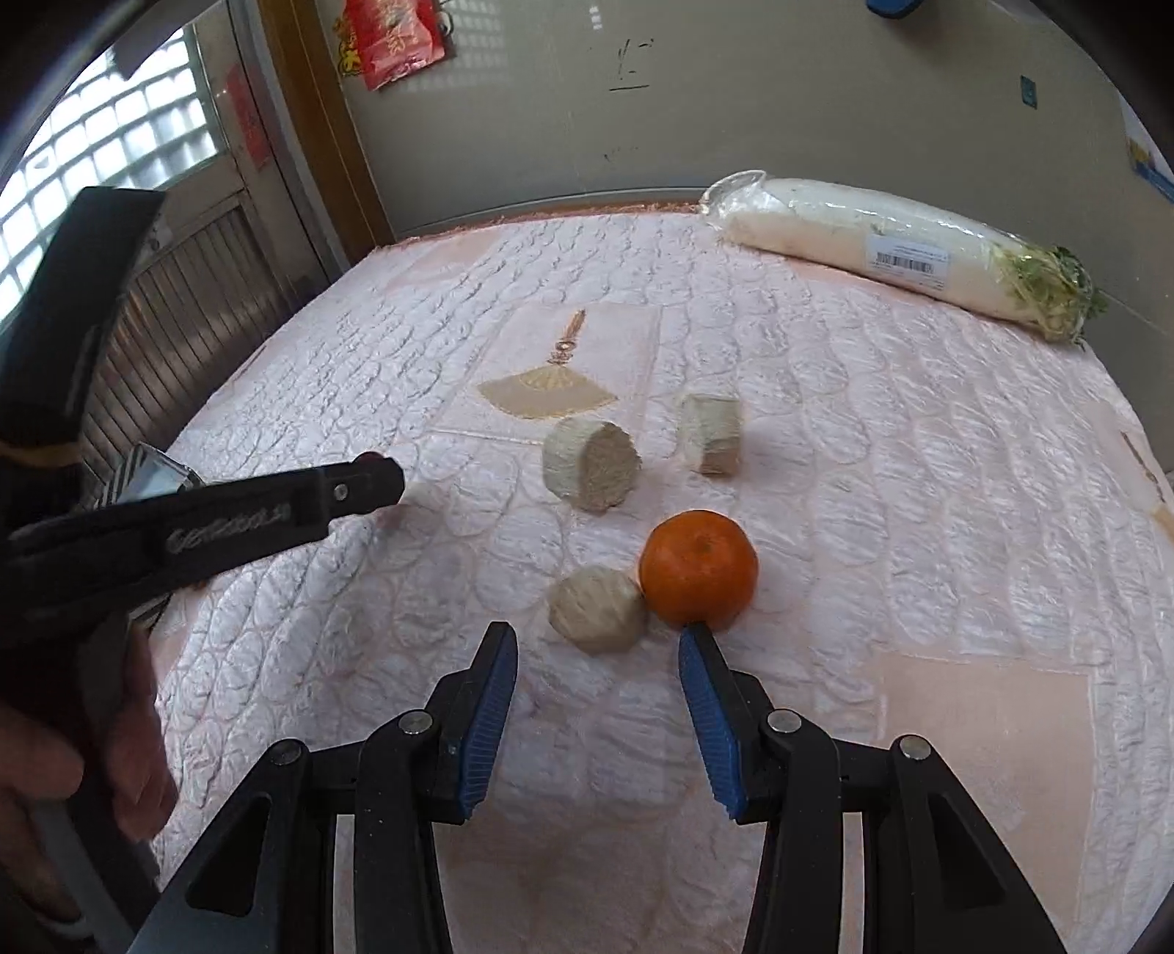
> Give the 3D coordinates of the pale rough ball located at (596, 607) relative to the camera origin, in millimetres, with the axis convention x forward, y right, z up.
(124, 2, -24)
